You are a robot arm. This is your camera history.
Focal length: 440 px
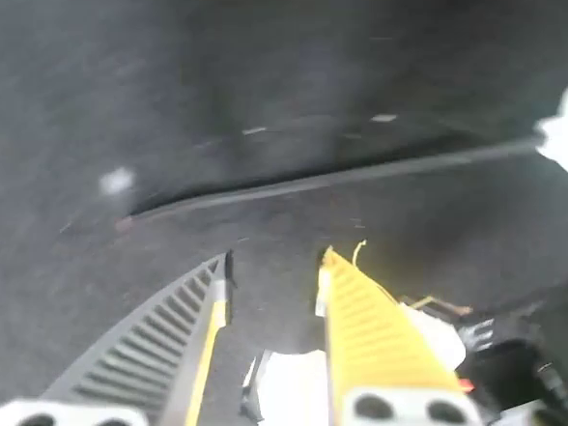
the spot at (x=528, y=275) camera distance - 21.4cm.
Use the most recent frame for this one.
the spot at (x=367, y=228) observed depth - 16.9cm.
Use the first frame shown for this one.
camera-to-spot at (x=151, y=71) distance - 11.0cm.
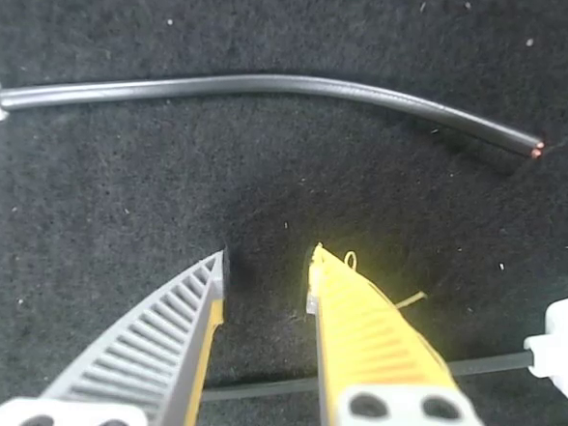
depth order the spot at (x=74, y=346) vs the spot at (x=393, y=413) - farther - The spot at (x=74, y=346).
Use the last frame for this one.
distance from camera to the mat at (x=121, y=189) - 11.7cm.
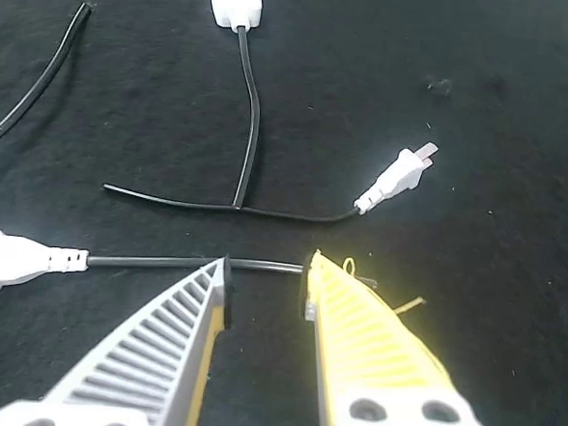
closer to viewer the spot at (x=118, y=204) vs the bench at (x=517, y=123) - The spot at (x=118, y=204).
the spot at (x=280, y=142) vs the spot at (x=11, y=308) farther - The spot at (x=280, y=142).
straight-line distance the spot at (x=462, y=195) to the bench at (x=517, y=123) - 7.8cm.
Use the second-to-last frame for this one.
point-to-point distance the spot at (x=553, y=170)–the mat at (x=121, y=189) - 11.9cm.
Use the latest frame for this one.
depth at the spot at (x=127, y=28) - 27.1cm.
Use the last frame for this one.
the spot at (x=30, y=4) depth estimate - 26.6cm.
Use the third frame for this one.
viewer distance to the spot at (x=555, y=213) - 25.5cm.
